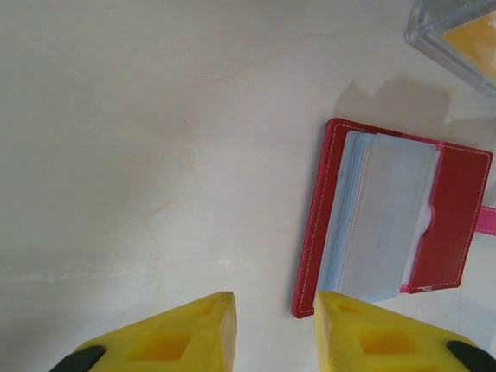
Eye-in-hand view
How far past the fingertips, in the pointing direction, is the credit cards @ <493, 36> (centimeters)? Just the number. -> 13.7
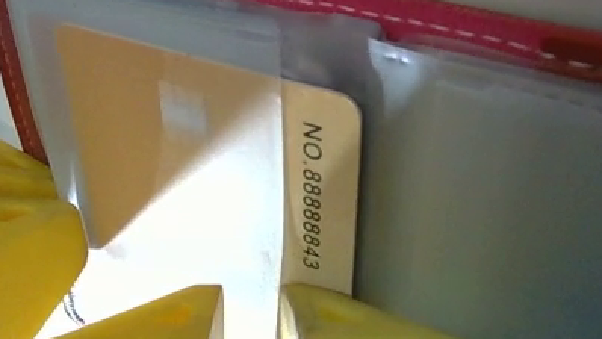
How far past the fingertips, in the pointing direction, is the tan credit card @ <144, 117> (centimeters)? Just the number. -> 1.7
